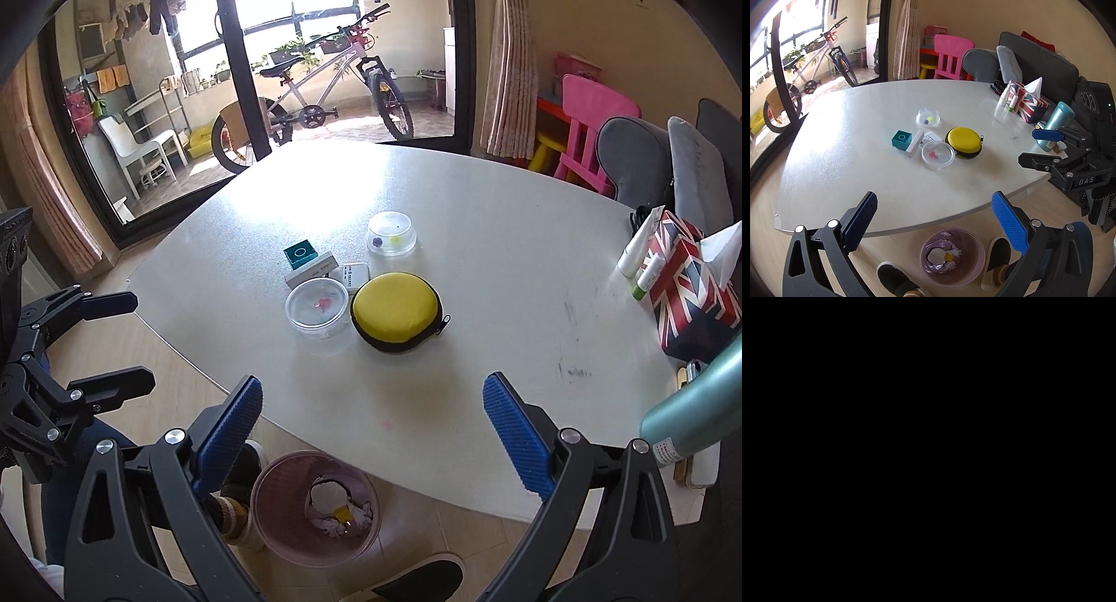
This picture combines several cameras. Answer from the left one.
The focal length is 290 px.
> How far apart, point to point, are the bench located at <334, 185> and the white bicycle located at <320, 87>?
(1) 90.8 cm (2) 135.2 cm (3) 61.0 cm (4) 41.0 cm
(2)
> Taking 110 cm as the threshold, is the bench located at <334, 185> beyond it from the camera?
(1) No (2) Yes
(1)
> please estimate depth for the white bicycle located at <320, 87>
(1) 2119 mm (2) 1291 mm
(2)
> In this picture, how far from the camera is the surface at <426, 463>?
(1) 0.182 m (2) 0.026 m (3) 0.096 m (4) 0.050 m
(1)
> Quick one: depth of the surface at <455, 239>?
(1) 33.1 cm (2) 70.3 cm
(1)
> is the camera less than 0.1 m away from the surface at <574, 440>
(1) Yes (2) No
(1)
